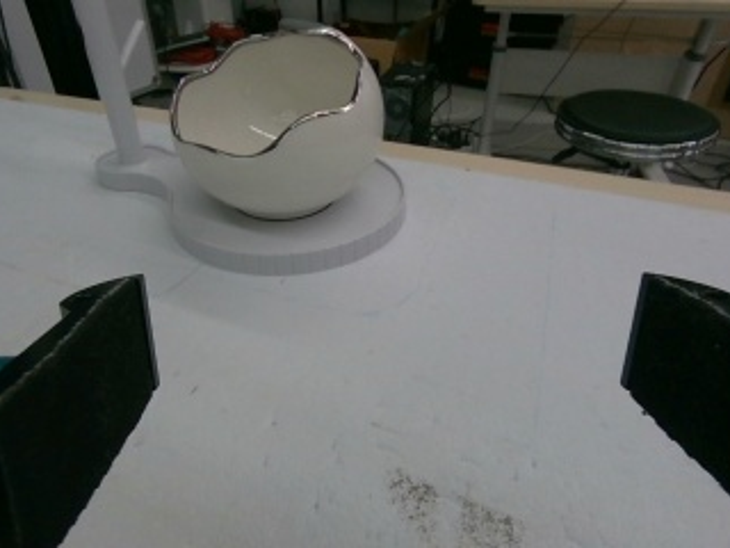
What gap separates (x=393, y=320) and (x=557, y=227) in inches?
6.07

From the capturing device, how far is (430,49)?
7.292 feet

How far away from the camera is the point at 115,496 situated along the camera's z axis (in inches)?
7.24

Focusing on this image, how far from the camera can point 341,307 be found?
0.277 metres

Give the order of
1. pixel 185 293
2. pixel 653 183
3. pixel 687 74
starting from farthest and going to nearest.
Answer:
pixel 687 74
pixel 653 183
pixel 185 293

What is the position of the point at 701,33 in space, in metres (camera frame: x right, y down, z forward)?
(1.027, -0.738, 1.574)

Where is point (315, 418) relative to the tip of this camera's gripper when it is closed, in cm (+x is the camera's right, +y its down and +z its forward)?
(-2.4, 5.7, 10.4)

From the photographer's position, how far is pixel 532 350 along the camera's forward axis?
255 mm

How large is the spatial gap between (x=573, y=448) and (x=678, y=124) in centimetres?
103.0

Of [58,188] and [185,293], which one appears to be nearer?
[185,293]

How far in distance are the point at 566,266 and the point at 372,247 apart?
120 millimetres

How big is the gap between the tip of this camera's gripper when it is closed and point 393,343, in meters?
0.146

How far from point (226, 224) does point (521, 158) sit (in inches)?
72.41

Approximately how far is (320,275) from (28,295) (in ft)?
0.561

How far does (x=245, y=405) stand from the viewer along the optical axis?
8.69 inches

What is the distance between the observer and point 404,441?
20.9 centimetres

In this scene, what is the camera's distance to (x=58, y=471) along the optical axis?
0.062 meters

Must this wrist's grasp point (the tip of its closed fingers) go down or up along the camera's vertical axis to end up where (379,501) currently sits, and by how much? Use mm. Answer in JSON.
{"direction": "down", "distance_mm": 79}

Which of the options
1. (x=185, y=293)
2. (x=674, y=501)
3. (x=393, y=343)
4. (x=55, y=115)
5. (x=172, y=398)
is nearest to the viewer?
(x=674, y=501)

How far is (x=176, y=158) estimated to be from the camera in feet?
1.304

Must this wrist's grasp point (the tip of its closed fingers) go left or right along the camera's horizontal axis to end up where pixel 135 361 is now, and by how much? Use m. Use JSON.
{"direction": "left", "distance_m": 0.042}

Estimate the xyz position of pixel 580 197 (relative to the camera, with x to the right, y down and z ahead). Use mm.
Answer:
(162, -58, 385)

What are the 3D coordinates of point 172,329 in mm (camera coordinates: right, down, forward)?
(-103, 30, 258)

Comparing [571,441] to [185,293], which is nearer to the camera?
[571,441]

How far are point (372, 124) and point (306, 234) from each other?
0.255ft

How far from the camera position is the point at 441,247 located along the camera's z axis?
0.327 meters

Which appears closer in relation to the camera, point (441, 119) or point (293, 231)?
point (293, 231)
